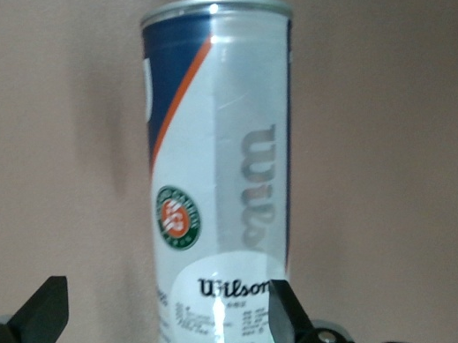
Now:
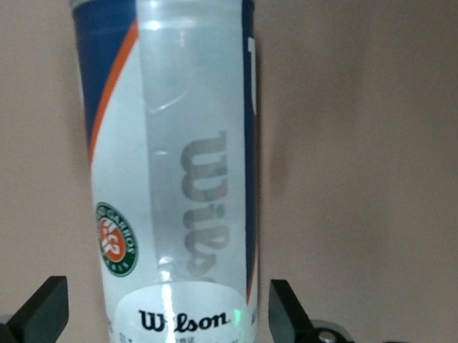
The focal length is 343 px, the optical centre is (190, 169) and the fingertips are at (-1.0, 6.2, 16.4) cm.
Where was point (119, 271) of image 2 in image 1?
[181, 245]
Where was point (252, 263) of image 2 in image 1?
[290, 238]
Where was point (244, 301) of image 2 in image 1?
[283, 271]
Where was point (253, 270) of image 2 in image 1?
[290, 244]
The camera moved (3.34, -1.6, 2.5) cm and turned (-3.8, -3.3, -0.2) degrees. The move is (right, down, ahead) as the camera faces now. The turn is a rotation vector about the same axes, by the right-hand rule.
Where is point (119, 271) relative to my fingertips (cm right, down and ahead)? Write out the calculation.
Same point in image 1: (181, 245)
Lens distortion: small
Without the rotation = (181, 245) rotated by (3.8, 3.3, 0.2) degrees = (201, 221)
Disparity in x = 201 - 119 = 82 px
Pixels from centre = 201 - 190 = 11 px
Depth = (focal length * move right - pixels from centre * move ahead) / disparity = (343 * 3.34 - 11 * 2.5) / 82 = (1145.62 - 27.5) / 82 = 1118.12 / 82 = 13.6 cm
Right of the camera = (x - centre x) * depth / focal length = (119 - 190) * 13.6 / 343 = -2.8 cm
Down from the camera = (y - centre y) * depth / focal length = (271 - 169) * 13.6 / 343 = 4.0 cm
Offset = (right, down, depth) - fingertips = (-2.8, 4.0, 13.6) - (-1.0, 6.2, 16.4) = (-1.8, -2.2, -2.8) cm
Between the fingers? no
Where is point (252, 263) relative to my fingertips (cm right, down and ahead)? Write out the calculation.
Same point in image 1: (290, 238)
Lens distortion: small
Without the rotation = (290, 238) rotated by (3.8, 3.3, 0.2) degrees = (310, 216)
Disparity in x = 310 - 252 = 58 px
Pixels from centre = 310 - 190 = 120 px
Depth = (focal length * move right - pixels from centre * move ahead) / disparity = (343 * 3.34 - 120 * 2.5) / 58 = (1145.62 - 300) / 58 = 845.62 / 58 = 14.6 cm
Right of the camera = (x - centre x) * depth / focal length = (252 - 190) * 14.6 / 343 = 2.6 cm
Down from the camera = (y - centre y) * depth / focal length = (263 - 169) * 14.6 / 343 = 4.0 cm
Offset = (right, down, depth) - fingertips = (2.6, 4.0, 14.6) - (-1.0, 6.2, 16.4) = (3.6, -2.2, -1.8) cm
Between the fingers? no
